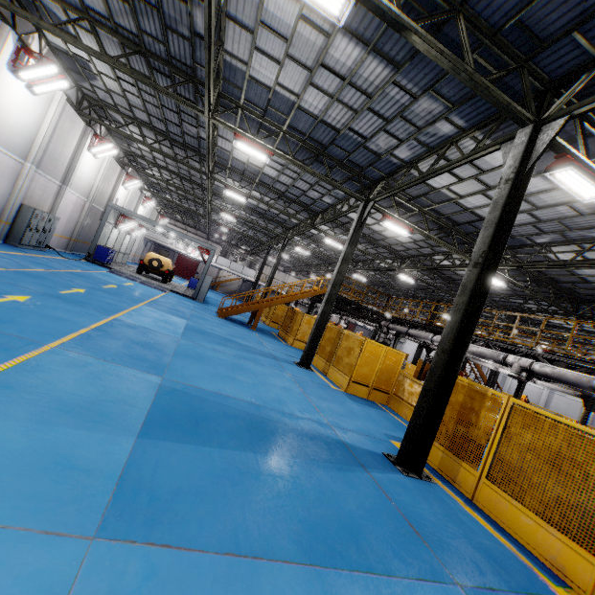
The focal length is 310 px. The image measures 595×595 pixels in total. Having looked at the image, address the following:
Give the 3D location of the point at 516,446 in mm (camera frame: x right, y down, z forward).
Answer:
(4202, 2858, 5884)

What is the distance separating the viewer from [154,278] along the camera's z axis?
27493mm

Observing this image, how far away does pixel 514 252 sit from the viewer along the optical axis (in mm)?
15925

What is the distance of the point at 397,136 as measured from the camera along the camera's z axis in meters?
10.7

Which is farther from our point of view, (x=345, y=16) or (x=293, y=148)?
(x=293, y=148)

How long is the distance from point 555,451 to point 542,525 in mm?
1200

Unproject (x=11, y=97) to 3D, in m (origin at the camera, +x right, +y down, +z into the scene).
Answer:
(-11.74, -8.24, 12.57)

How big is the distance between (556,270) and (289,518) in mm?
18959

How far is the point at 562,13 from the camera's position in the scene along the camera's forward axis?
5655 mm

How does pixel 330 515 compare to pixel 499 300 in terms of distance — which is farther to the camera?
pixel 499 300

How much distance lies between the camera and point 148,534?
106 inches

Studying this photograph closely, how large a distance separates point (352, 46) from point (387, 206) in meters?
9.21

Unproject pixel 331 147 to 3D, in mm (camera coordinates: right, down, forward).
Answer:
(1413, -6341, 12894)

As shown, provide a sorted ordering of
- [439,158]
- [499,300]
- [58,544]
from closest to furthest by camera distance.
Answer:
[58,544] < [439,158] < [499,300]

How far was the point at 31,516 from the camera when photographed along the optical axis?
244 cm

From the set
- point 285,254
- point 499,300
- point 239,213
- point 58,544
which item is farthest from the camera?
point 285,254

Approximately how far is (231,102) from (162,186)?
23520 millimetres

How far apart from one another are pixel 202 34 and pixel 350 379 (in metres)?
12.7

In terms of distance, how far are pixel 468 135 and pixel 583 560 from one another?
9.91m

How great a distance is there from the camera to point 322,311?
13.8m

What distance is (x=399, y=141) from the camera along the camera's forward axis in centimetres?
1076

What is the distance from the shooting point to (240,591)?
8.24 feet

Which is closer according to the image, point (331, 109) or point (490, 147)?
point (490, 147)
